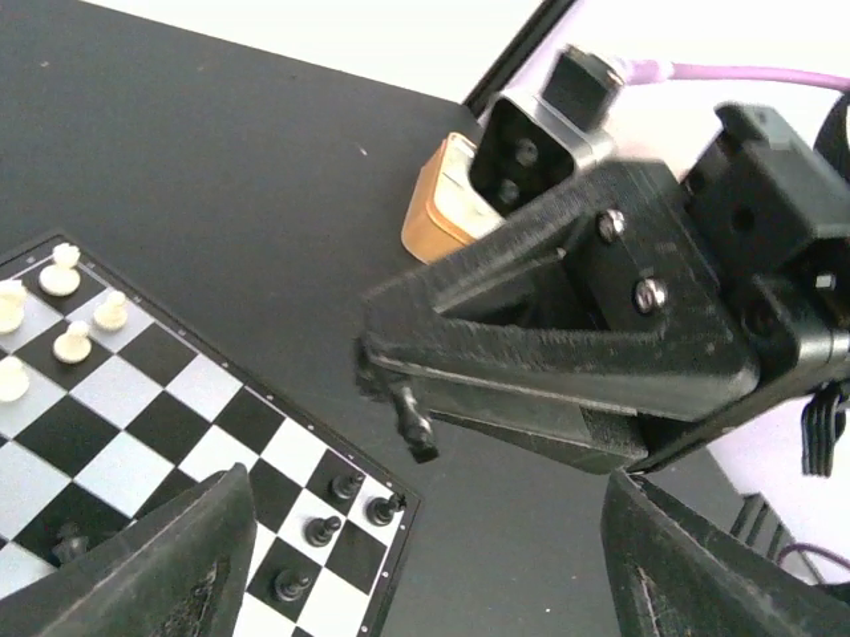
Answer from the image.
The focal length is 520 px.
Q1. From the fingertips, how far forward (along the gripper axis) is the black pawn near (320, 530) in m?
A1. about 0.134 m

Q2. Should the gripper go up or down in the onboard camera view so it's aimed squarely at the black pawn near (320, 530)?
A2. down

Q3. Does the board near (110, 434) appear on the right-hand side relative to the gripper? Reply YES or NO.
A3. NO

Q4. Measure the sideways offset of the pale chessmen near (13, 292) from the jaws. Use m.
A4. left by 0.196 m

Q5. How much more forward travel do the fingers need to be level with the pale chessmen near (13, 292) in m?
A5. about 0.148 m

Q6. Where does the black pawn near (320, 530) sit, left or right, with respect to the gripper?
A6. left

